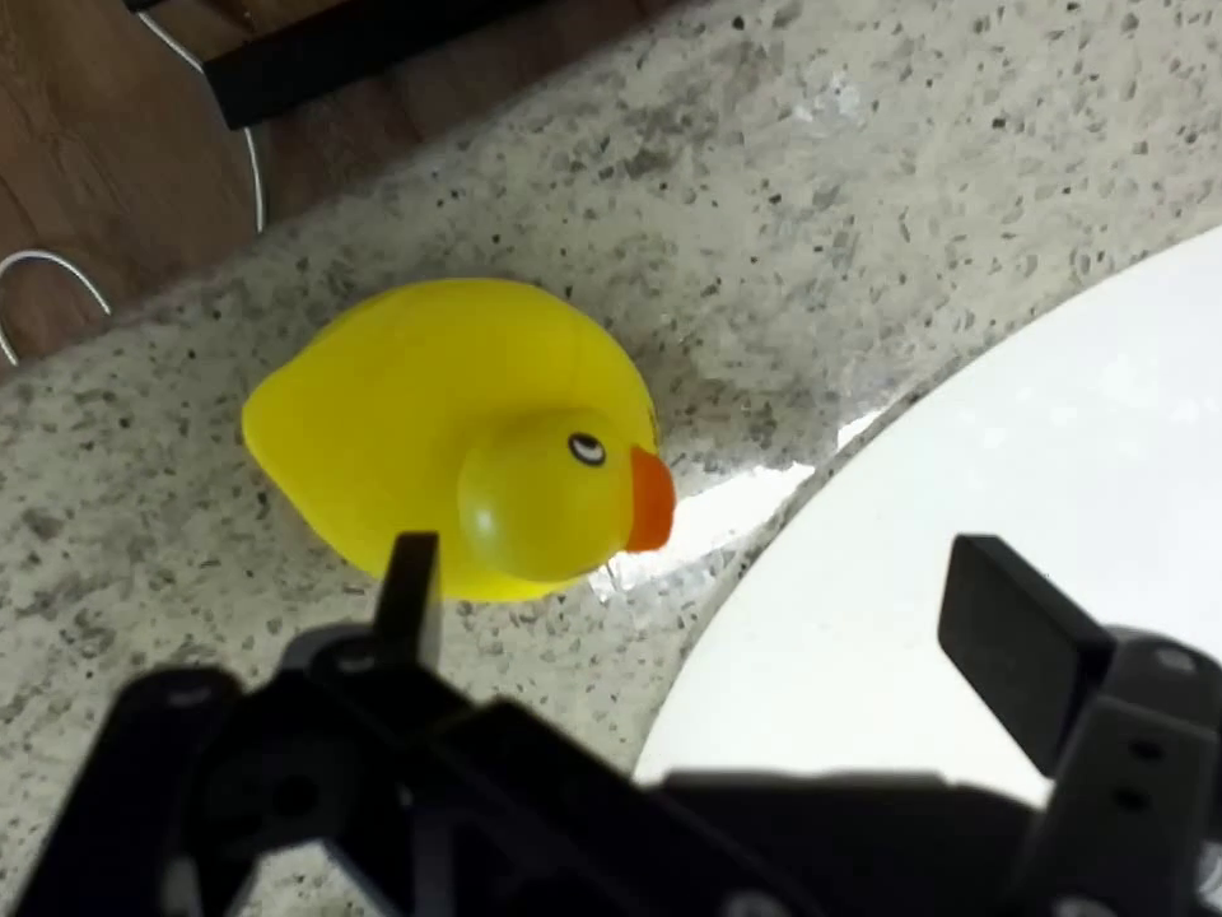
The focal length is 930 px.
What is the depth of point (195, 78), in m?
1.005
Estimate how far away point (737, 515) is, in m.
0.236
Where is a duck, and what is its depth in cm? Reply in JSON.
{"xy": [452, 422], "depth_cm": 19.4}
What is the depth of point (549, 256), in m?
0.222
